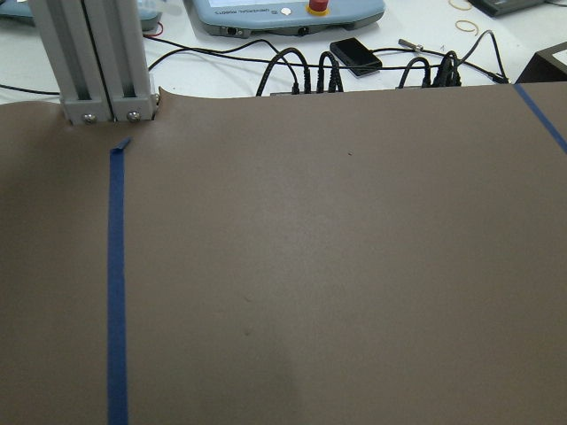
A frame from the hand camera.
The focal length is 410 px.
Q: Depth of the metal post located at 97,53 from the viewer?
A: Around 281 mm.
Q: Need to know the nearer one: the spot at pixel 54,221 or the spot at pixel 354,164.
A: Closer: the spot at pixel 54,221
Q: Say how far the spot at pixel 395,232 is from the metal post located at 97,53.
A: Around 247 mm, point to point.
Q: Looking at this photo, what's the depth of the spot at pixel 194,364?
A: Maybe 232 mm.
Q: Out of the spot at pixel 5,350 and the spot at pixel 215,136, which one is the farther away?
A: The spot at pixel 215,136, it's more distant.
Q: Work out how far the spot at pixel 395,232 is from the camera's viewpoint.
A: I'd estimate 305 mm.
Q: Compute the norm of the vector from the spot at pixel 215,136 to the spot at pixel 5,350.
A: Roughly 204 mm in a straight line.
Q: depth from camera for the spot at pixel 446,255
A: The spot at pixel 446,255 sits about 298 mm away.
